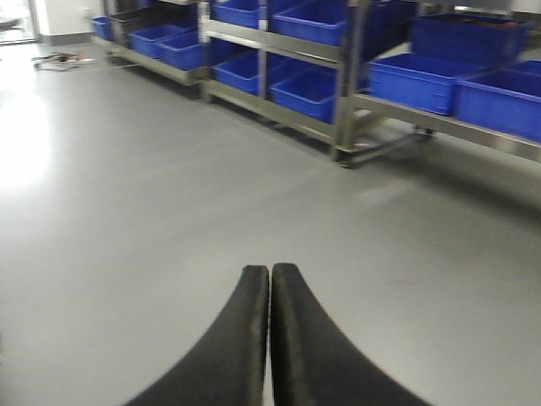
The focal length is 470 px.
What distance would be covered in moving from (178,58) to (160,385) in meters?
3.546

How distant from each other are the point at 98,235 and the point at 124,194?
34.6 centimetres

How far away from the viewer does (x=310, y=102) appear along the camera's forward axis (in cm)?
258.1

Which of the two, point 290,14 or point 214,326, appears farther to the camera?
point 290,14

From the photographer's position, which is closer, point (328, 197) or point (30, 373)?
point (30, 373)

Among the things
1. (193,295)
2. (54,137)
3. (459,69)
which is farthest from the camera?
(54,137)

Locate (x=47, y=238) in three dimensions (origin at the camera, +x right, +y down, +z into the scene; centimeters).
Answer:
(-85.3, 13.4, 180.7)

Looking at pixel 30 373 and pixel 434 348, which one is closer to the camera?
pixel 30 373

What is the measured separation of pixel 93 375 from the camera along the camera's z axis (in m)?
1.238

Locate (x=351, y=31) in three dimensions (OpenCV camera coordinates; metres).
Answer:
(0.384, -0.817, 2.212)

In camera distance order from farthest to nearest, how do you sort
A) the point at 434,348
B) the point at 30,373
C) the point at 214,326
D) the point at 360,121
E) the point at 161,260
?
the point at 360,121 → the point at 161,260 → the point at 434,348 → the point at 30,373 → the point at 214,326

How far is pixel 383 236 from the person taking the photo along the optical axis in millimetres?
1880

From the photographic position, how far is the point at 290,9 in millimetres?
2690

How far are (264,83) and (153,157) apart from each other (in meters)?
0.860

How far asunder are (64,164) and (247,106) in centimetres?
122.3

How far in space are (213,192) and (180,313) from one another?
0.823 meters

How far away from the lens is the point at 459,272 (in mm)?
1689

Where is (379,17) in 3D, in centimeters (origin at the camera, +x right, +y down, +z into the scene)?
(54.0, -91.8, 229.6)

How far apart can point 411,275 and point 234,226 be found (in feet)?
2.298

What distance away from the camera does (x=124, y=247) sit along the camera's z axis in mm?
1755

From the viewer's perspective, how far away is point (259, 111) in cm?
300.7

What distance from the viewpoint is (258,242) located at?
1808mm

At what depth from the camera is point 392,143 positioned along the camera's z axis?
107.43 inches
